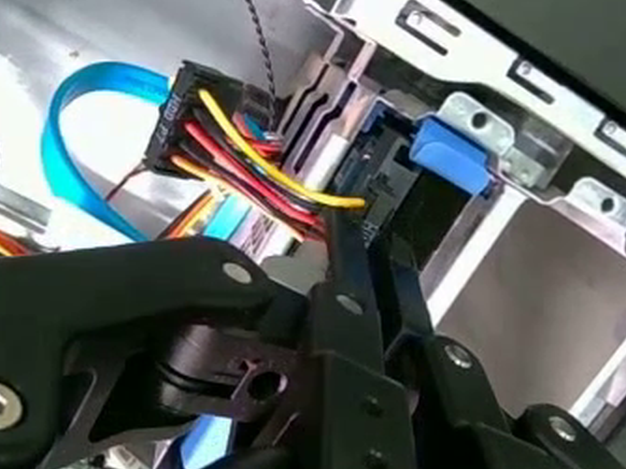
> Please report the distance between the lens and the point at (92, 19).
Roughly 0.292 m from the viewpoint.
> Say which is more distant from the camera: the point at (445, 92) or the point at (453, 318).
The point at (453, 318).
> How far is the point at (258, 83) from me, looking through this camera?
It's about 0.304 m away.
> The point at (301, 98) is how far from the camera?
It's roughly 0.254 m from the lens.
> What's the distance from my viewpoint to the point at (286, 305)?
Depth: 0.120 m.
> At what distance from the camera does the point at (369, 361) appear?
0.107 m.
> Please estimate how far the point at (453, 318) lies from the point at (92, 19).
Around 0.184 m, point to point.
